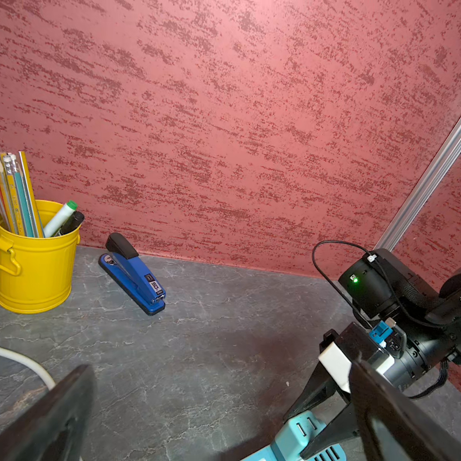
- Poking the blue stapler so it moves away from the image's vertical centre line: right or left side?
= right
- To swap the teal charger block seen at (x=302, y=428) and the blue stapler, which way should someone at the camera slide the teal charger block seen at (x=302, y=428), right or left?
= left
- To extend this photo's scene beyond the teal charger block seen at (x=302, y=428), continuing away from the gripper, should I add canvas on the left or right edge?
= right
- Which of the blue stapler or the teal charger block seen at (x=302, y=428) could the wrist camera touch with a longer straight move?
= the blue stapler
